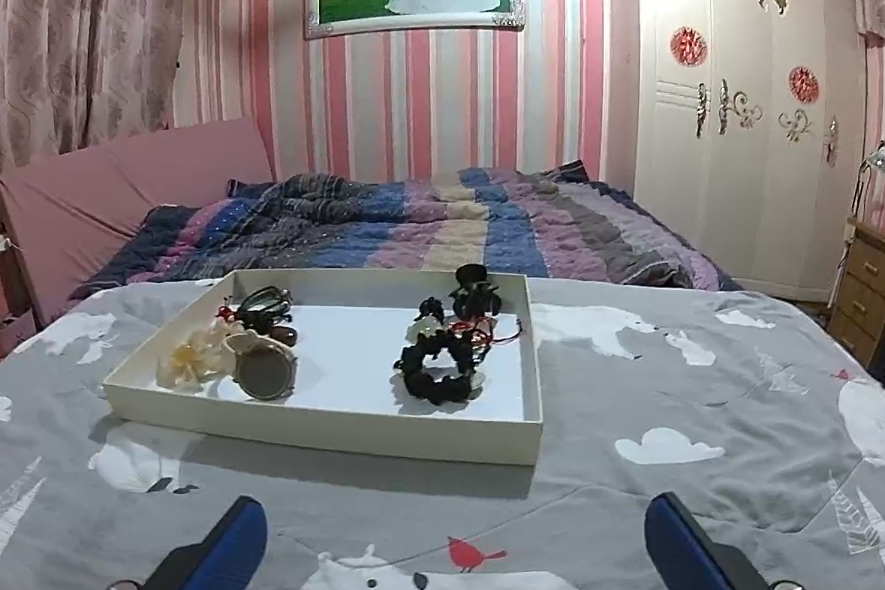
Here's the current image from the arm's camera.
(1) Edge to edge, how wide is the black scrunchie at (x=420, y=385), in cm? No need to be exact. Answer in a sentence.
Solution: From the image, the width of the black scrunchie at (x=420, y=385) is estimated at 6 cm.
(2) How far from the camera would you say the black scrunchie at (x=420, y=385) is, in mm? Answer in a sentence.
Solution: The camera sees the black scrunchie at (x=420, y=385) at a depth of 332 mm.
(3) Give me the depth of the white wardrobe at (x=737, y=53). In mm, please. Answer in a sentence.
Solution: The white wardrobe at (x=737, y=53) is at a depth of 1668 mm.
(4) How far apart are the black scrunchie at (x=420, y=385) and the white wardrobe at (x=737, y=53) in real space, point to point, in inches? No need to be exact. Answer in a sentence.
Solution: Measured point to point, the black scrunchie at (x=420, y=385) and the white wardrobe at (x=737, y=53) are 102 in apart.
